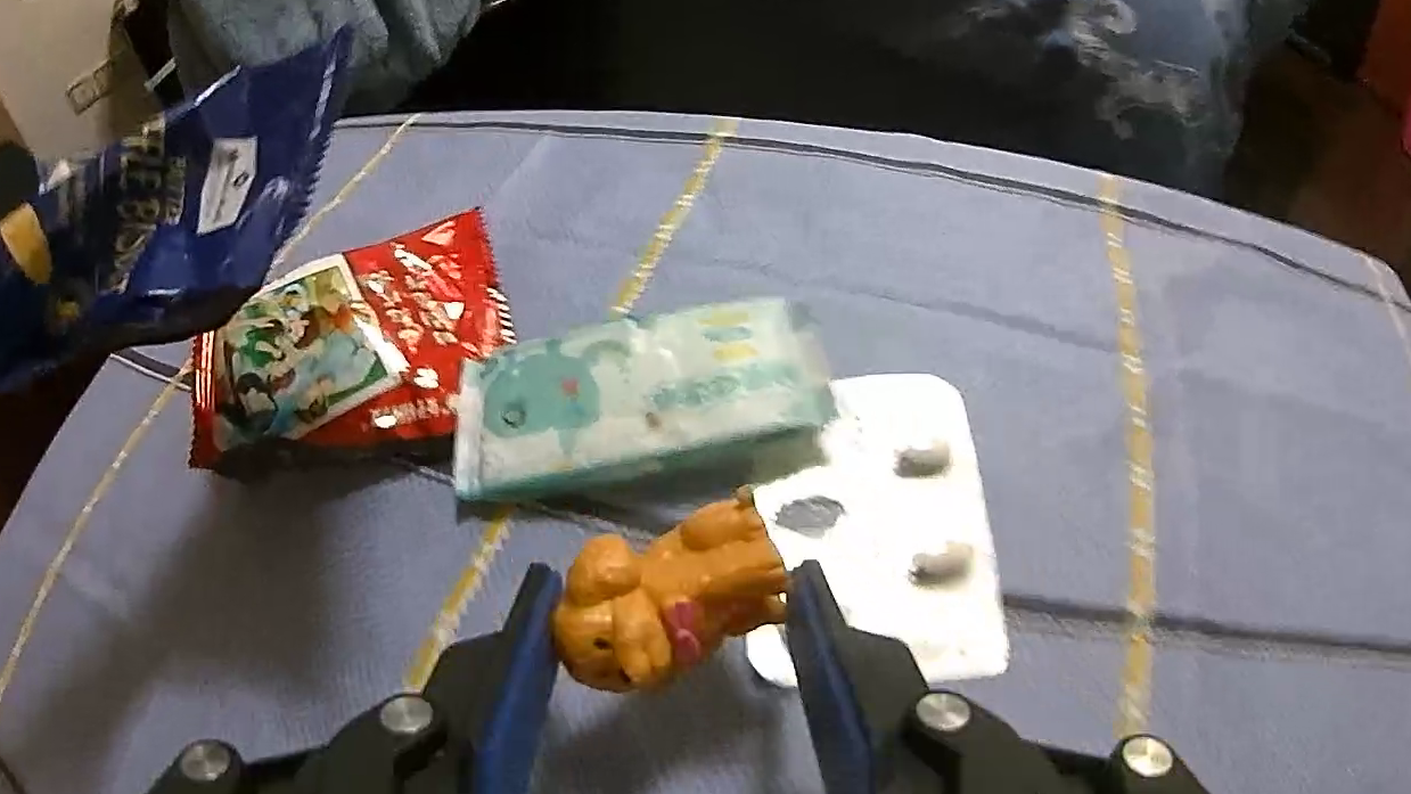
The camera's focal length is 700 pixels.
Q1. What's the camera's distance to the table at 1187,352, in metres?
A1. ~0.181 metres

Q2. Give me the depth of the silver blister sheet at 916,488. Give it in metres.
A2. ~0.163 metres

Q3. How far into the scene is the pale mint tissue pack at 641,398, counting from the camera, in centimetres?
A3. ~16.6 centimetres

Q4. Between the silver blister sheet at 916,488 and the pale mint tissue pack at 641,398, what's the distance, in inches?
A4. ~2.8 inches

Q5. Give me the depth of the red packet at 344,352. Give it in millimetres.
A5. ~178 millimetres

